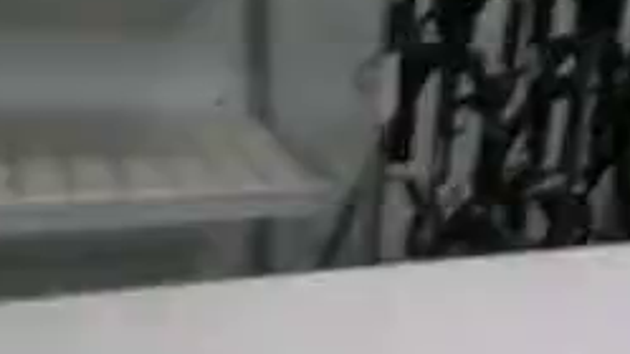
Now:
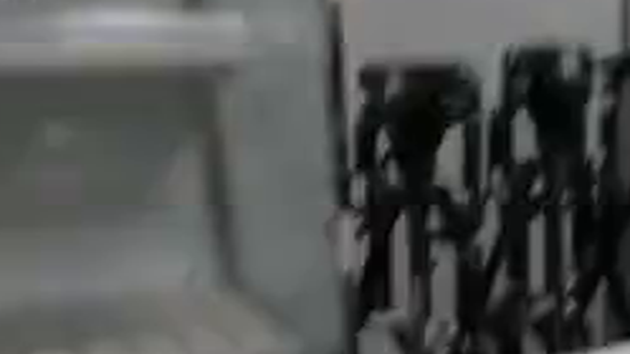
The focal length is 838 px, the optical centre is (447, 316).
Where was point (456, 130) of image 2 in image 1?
[501, 1]
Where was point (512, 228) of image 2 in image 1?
[536, 103]
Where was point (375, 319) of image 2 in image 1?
[392, 171]
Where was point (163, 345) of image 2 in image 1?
[194, 171]
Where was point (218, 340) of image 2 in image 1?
[247, 174]
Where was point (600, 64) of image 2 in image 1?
out of view
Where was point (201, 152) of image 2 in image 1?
out of view
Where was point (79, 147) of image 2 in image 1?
out of view
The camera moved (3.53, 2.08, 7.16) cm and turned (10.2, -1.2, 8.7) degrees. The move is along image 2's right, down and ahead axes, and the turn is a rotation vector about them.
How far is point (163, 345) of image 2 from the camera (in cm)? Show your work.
In image 1: (194, 171)
Lens distortion: small
With the camera's turn undone = (194, 171) rotated by (-10.2, 1.2, -8.7) degrees = (208, 359)
Shift in x = 208 - 163 = 45 px
Pixels from centre = 208 - 447 = -239 px
Depth = (focal length * move right - pixels from centre * move ahead) / shift = (838 * 3.53 - (-239) * 7.16) / 45 = (2958.14 - (-1711.24)) / 45 = 4669.38 / 45 = 103.8 cm
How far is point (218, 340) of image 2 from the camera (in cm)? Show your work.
In image 1: (247, 174)
Lens distortion: small
With the camera's turn undone = (247, 174) rotated by (-10.2, 1.2, -8.7) degrees = (260, 354)
Shift in x = 260 - 218 = 42 px
Pixels from centre = 260 - 447 = -187 px
Depth = (focal length * move right - pixels from centre * move ahead) / shift = (838 * 3.53 - (-187) * 7.16) / 42 = (2958.14 - (-1338.92)) / 42 = 4297.06 / 42 = 102.3 cm
